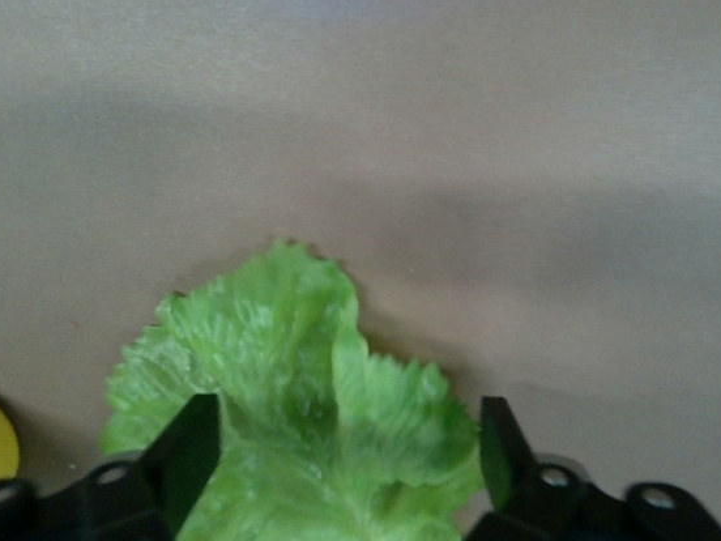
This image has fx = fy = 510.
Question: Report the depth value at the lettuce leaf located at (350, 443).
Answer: ~15 centimetres

